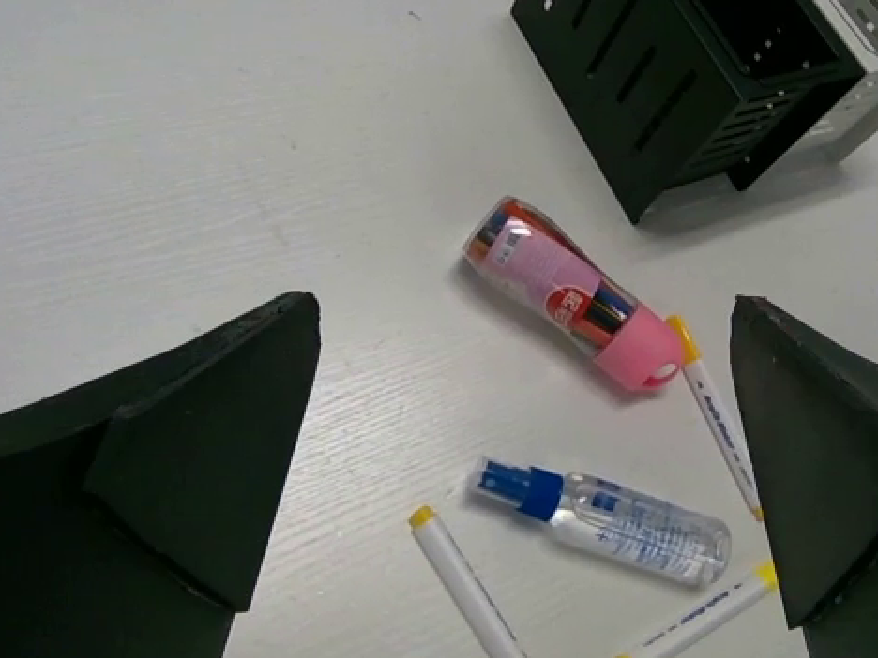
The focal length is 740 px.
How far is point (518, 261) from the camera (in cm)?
38.7
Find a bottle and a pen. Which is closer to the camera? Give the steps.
Bottle: at (595, 516), depth ≈ 35.8 cm
Pen: at (713, 398), depth ≈ 43.2 cm
Depths: 35.8 < 43.2
Closer to the camera: bottle
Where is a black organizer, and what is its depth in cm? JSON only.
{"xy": [687, 57], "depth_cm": 40.1}
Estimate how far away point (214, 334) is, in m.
0.117
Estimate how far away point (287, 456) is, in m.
0.134
